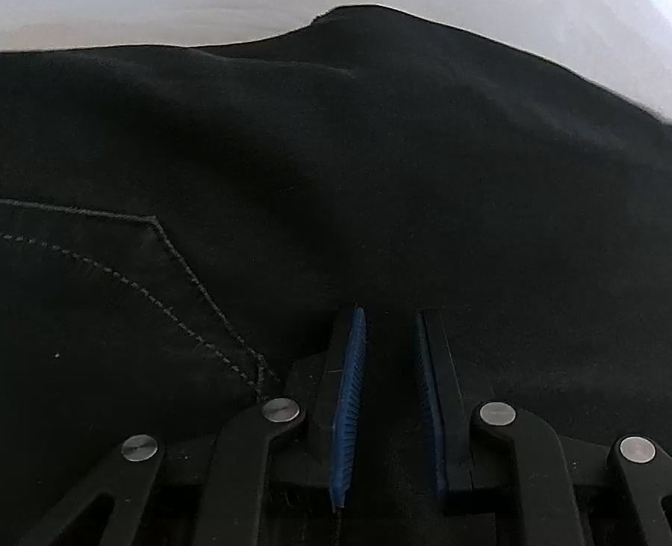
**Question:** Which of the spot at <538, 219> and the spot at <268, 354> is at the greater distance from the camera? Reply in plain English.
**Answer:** I'd go with the spot at <538, 219>.

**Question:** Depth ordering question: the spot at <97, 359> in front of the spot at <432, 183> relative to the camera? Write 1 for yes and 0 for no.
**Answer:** 1

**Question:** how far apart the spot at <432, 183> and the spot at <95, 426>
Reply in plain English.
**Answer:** That's roughly 13 cm.

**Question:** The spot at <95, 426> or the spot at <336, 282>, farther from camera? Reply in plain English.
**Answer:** The spot at <336, 282>, by depth.

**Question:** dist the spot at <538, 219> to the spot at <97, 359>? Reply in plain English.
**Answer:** About 16 cm apart.

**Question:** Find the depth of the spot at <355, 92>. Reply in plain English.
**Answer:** About 16 cm from the camera.

